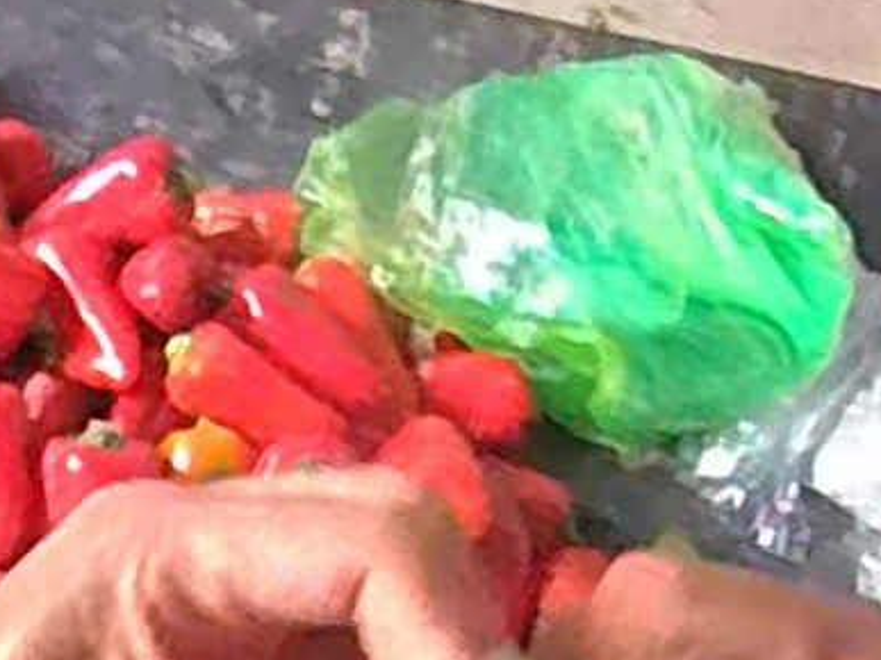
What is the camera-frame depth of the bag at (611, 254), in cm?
79.3
